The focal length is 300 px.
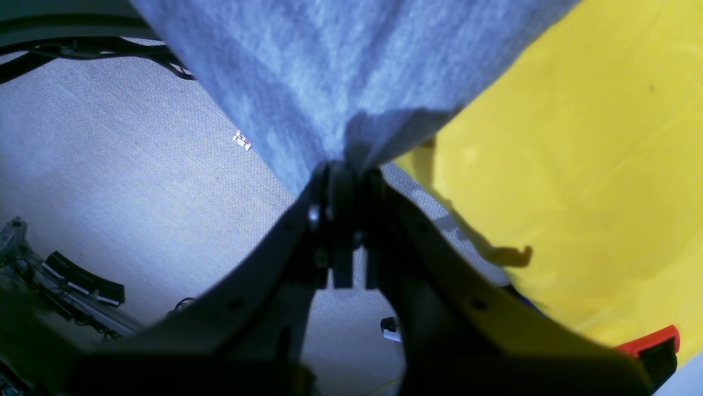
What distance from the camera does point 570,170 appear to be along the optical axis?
175mm

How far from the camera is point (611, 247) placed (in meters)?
0.196

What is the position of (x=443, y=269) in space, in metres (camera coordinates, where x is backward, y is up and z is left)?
(-0.069, -0.016, -0.021)

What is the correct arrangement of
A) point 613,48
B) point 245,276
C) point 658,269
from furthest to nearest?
point 658,269 > point 613,48 > point 245,276

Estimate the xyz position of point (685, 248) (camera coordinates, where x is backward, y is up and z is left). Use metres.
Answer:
(-0.190, -0.032, -0.214)

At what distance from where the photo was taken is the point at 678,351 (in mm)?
228

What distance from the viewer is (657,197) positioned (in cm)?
17.6

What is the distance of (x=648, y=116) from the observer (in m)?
0.157

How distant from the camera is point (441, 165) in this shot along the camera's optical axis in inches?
7.28

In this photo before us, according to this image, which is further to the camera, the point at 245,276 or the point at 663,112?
the point at 663,112

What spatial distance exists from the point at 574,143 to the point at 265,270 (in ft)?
0.594

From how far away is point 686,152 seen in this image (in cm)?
16.2

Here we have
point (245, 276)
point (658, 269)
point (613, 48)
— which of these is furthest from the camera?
point (658, 269)

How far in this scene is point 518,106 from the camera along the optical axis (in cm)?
16.2

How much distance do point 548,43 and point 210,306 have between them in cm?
18.0

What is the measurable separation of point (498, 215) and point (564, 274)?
70 mm

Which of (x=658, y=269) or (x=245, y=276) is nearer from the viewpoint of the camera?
(x=245, y=276)

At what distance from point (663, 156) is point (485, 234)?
10.3 centimetres

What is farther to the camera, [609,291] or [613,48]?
[609,291]

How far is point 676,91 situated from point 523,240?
11.0cm

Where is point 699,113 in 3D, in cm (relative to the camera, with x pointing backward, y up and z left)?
(-15.3, 4.4, -18.0)

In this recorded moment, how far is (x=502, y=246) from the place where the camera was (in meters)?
0.206

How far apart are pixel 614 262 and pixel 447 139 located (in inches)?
5.72
